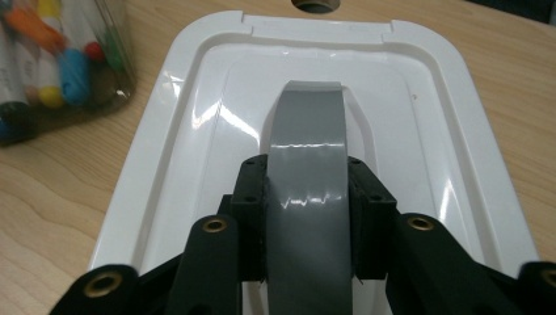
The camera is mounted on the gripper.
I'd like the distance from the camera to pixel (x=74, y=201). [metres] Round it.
0.17 metres.
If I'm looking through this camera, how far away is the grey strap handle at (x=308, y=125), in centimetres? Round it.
10 centimetres.
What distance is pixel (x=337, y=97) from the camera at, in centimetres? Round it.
12 centimetres.
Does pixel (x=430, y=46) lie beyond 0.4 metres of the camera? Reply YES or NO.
NO.
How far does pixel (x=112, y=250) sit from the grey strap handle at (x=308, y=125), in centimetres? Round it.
12 centimetres.
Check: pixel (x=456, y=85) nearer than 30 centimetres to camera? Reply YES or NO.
YES.
